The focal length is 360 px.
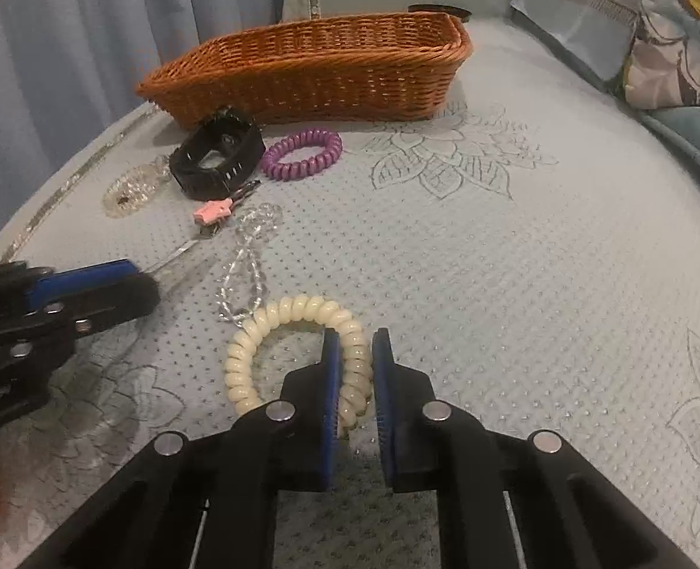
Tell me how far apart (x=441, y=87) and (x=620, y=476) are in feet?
0.840

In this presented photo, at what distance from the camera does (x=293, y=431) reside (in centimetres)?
7.7

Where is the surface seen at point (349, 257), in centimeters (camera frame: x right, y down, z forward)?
(0.0, -1.3, 16.8)

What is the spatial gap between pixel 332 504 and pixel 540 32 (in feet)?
3.030

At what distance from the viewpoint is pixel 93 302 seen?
11.0 centimetres

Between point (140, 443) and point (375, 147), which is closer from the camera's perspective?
point (140, 443)

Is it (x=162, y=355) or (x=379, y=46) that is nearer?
(x=162, y=355)

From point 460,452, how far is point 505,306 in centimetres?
8.9

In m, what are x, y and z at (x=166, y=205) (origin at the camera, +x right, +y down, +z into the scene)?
(-0.125, -0.051, 0.218)

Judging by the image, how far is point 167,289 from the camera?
0.555 feet

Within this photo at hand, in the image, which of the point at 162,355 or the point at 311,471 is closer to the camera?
the point at 311,471

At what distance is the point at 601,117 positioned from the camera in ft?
0.896

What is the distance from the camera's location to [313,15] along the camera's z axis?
91.3cm

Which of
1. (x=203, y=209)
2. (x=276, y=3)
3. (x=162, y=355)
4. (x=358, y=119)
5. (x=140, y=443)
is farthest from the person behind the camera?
(x=276, y=3)

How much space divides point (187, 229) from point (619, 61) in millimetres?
537

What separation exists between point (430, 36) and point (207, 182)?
282mm

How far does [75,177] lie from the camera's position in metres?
0.295

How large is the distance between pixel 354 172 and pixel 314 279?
8.5 cm

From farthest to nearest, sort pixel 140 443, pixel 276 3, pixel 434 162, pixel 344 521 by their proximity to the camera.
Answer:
1. pixel 276 3
2. pixel 434 162
3. pixel 140 443
4. pixel 344 521

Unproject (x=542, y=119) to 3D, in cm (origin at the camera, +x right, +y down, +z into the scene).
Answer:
(16.8, -14.1, 25.6)

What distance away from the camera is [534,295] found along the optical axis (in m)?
0.143

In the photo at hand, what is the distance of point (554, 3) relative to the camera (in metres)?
0.509

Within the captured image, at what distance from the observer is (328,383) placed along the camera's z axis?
0.301 feet
